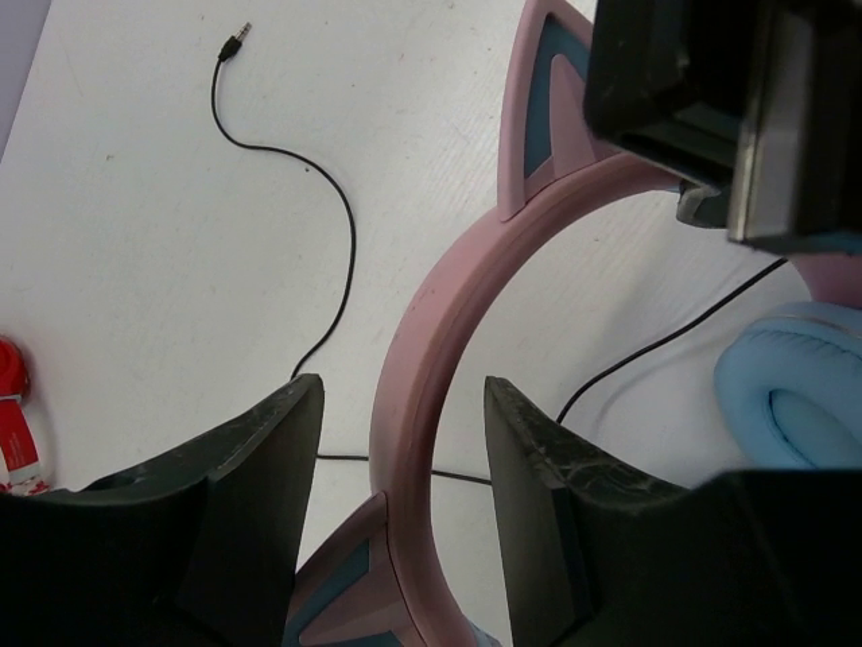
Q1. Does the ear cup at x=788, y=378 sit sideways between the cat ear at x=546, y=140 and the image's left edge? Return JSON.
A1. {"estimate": "no"}

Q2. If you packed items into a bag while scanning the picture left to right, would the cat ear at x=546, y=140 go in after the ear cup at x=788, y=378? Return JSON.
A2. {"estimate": "no"}

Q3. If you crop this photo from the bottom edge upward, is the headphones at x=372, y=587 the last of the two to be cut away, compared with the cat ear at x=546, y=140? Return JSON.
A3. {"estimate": "no"}

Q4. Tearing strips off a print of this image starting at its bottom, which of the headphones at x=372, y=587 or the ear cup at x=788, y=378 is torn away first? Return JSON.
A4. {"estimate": "the headphones"}

